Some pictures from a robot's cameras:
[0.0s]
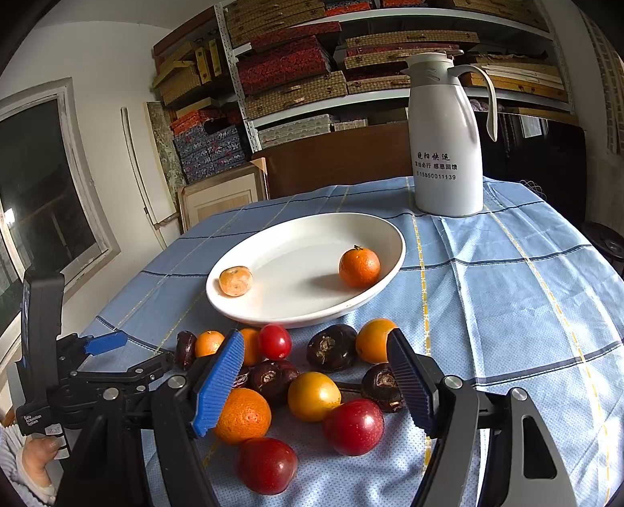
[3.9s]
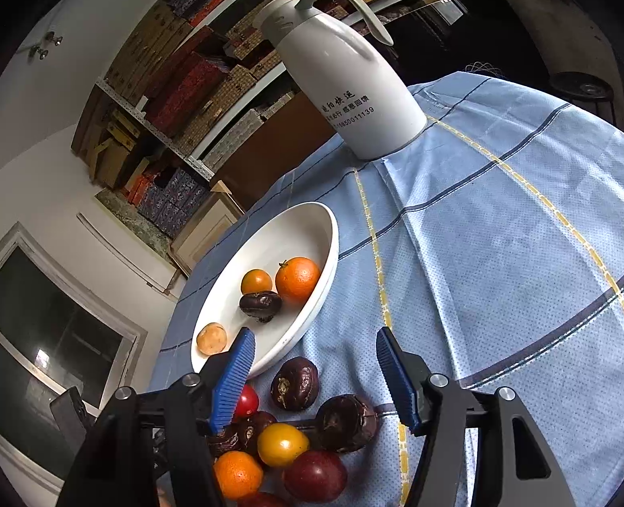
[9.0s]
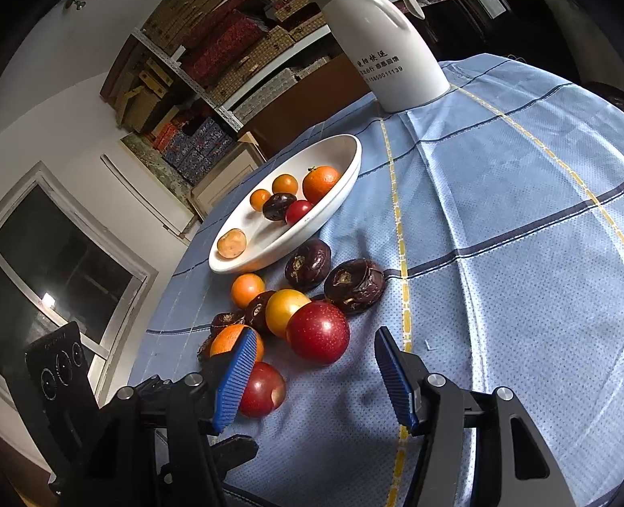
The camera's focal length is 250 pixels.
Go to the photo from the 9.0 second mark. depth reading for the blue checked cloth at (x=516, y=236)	0.114 m
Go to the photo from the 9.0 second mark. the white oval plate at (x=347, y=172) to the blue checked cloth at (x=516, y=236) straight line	0.160 m
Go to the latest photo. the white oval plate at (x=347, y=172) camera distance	0.228 m
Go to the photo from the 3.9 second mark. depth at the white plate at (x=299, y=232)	0.342 m
